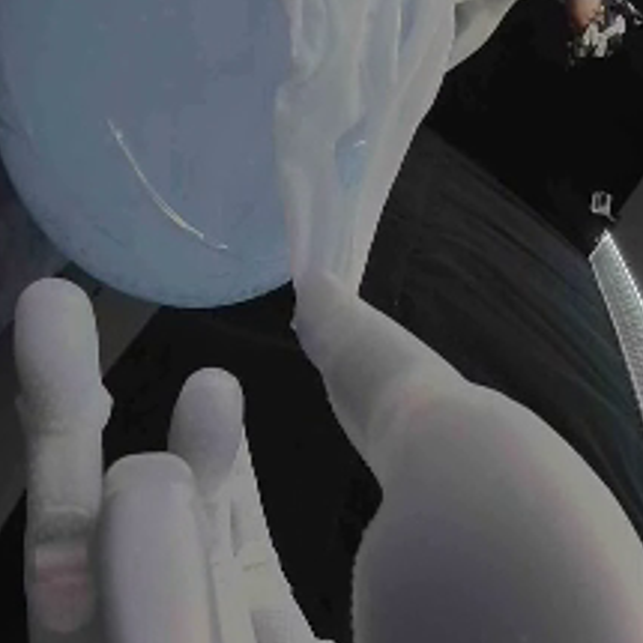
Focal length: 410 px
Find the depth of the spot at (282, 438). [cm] about 74.0 cm
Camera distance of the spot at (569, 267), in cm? about 208.7 cm
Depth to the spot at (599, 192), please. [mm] about 2293 mm
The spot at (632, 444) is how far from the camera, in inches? about 53.6 in
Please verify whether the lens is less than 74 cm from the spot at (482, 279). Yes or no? no
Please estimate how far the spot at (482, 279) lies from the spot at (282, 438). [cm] about 103.8 cm
